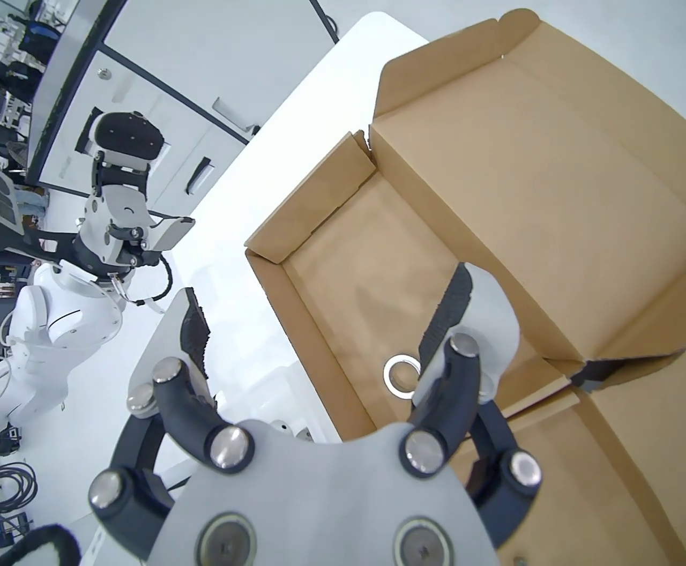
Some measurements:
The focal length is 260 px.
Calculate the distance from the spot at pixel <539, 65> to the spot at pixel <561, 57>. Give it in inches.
0.9 inches
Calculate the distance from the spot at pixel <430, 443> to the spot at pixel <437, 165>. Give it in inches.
10.4 inches
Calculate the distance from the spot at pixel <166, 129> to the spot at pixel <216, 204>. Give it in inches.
10.8 inches
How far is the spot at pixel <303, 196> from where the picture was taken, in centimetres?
33.5 centimetres
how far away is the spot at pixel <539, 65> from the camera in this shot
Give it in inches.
11.0 inches
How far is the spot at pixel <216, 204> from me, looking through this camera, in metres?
0.505 metres
